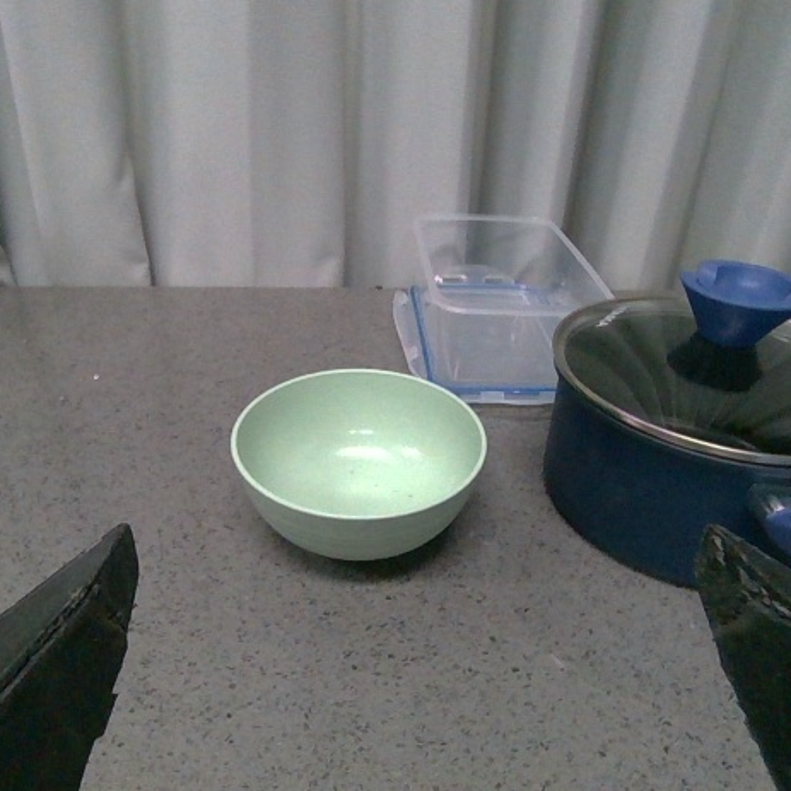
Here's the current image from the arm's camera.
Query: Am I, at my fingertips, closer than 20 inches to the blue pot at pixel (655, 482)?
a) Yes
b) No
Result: a) Yes
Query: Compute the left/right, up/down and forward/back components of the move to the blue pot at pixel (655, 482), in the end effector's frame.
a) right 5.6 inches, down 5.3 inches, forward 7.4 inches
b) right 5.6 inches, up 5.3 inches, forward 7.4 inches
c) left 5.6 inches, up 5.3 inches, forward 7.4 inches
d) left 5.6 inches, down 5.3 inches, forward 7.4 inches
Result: a) right 5.6 inches, down 5.3 inches, forward 7.4 inches
